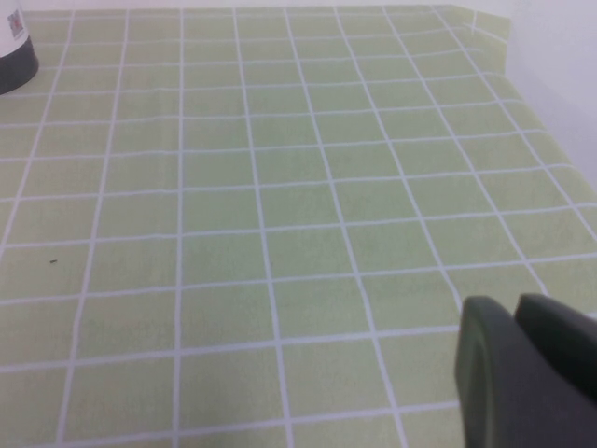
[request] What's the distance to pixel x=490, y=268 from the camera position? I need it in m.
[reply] Roughly 0.329 m
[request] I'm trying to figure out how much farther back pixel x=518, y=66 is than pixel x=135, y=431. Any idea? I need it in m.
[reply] Roughly 0.263 m
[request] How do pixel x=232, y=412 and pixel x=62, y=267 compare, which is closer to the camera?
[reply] Pixel x=232, y=412
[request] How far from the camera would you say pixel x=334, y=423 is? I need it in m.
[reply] Roughly 0.257 m
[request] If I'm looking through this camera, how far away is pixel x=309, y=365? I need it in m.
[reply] Roughly 0.278 m
